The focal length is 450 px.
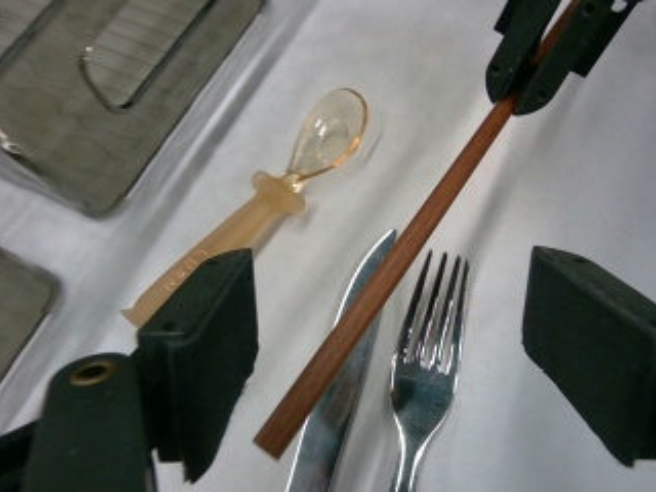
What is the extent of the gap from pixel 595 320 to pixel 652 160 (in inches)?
6.30

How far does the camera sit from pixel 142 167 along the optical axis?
7.87 inches

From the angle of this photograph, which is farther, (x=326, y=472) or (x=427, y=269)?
(x=427, y=269)

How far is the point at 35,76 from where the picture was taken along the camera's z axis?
139 millimetres

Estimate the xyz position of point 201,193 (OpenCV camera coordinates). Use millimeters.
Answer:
(-55, -23, 198)

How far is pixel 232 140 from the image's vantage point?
20.8 cm

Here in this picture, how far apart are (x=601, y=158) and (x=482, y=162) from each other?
5.3cm

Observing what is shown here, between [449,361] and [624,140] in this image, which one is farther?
[624,140]

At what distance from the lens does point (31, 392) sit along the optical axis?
0.557 feet

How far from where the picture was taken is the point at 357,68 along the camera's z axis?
22.0 cm

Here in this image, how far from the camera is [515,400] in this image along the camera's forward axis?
15.5 cm

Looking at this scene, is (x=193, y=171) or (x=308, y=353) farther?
(x=193, y=171)

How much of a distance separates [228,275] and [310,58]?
0.171 m

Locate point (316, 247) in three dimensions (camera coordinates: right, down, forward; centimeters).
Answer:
(-0.4, 0.0, 18.4)

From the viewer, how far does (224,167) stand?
202 millimetres

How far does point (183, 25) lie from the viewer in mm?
189

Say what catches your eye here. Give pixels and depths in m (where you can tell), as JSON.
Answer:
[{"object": "knife", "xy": [343, 378]}, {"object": "fork", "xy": [425, 347], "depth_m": 0.164}]

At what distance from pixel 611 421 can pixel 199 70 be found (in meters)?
0.207
